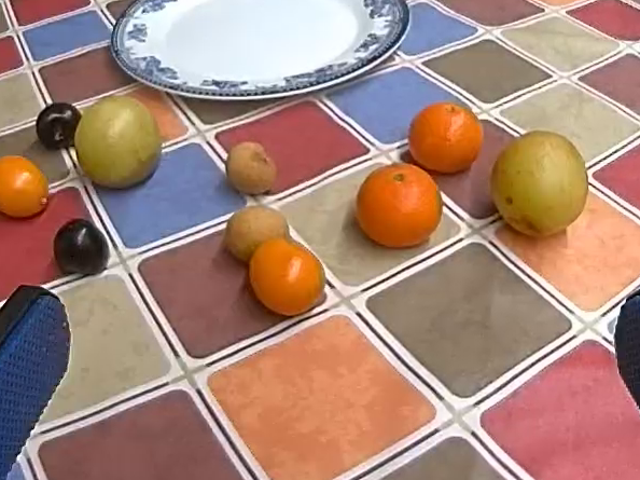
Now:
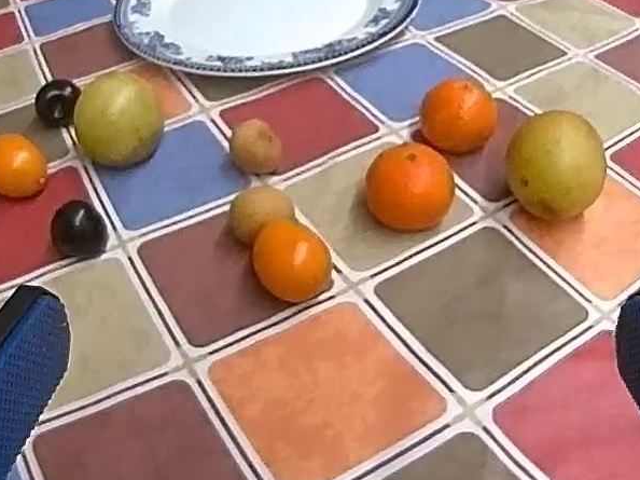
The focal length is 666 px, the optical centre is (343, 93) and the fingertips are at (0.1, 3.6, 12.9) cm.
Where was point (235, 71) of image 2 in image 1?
[230, 95]
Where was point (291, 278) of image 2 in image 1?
[286, 292]
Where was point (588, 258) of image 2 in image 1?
[571, 272]
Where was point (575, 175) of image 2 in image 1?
[558, 193]
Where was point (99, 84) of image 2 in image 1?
[98, 108]
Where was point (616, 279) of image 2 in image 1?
[599, 292]
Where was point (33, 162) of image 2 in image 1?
[35, 182]
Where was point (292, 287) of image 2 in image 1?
[287, 300]
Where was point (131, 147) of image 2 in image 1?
[130, 168]
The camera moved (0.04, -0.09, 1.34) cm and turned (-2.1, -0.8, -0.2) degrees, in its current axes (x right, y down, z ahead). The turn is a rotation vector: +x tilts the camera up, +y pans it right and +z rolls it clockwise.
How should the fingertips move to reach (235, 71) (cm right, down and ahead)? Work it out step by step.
In image 1: (230, 95)
Lens distortion: small
With the camera's turn undone = (230, 95) rotated by (2.1, 0.8, 0.2) degrees = (240, 70)
Parallax in x = 240 - 235 = 5 px, too small to triangulate
Depth by eye ~ 38.7 cm
Right of the camera = (x - centre x) * depth / focal length = (235 - 343) * 38.7 / 666 = -6.3 cm
Down from the camera = (y - centre y) * depth / focal length = (71 - 93) * 38.7 / 666 = -1.3 cm
Offset = (right, down, depth) - fingertips = (-6.3, -1.3, 38.7) - (0.1, 3.6, 12.9) = (-6.4, -4.9, 25.8) cm
Between the fingers? no
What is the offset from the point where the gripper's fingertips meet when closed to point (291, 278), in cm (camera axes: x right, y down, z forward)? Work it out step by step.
In image 1: (286, 292)
Lens distortion: too large to triangulate
Depth by eye ~ 25.5 cm
Right of the camera ~ -2.0 cm
Down from the camera ~ 7.3 cm
Offset = (right, down, depth) - fingertips = (-2.0, 7.3, 25.5) - (0.1, 3.6, 12.9) = (-2.1, 3.7, 12.6) cm
Between the fingers? no
